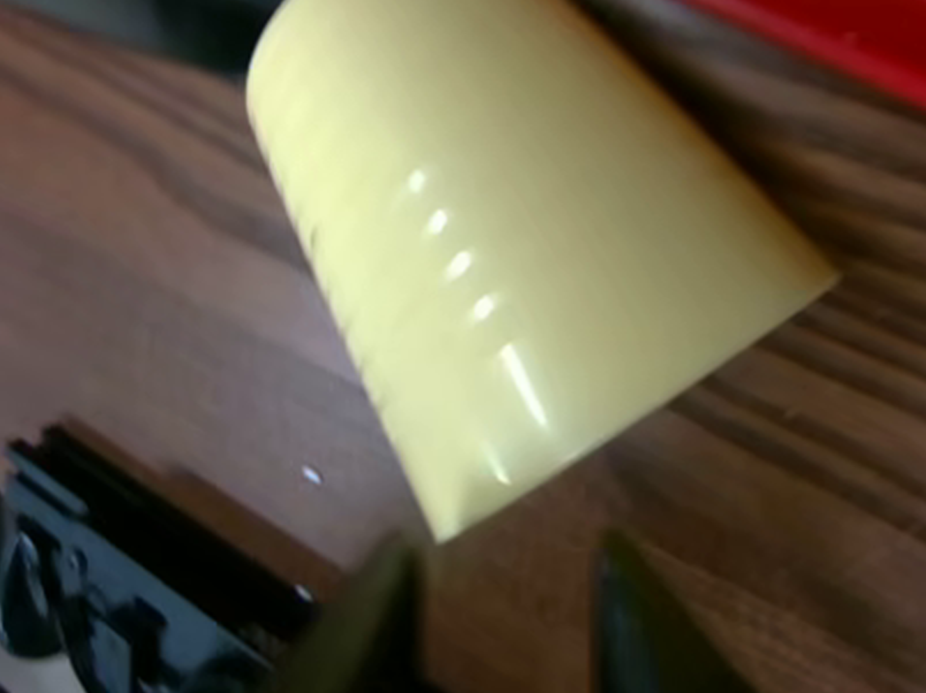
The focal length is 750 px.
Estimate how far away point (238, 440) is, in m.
0.232
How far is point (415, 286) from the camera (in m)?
0.103
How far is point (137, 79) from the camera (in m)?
0.212
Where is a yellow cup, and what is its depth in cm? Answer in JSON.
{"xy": [553, 256], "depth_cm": 9.7}
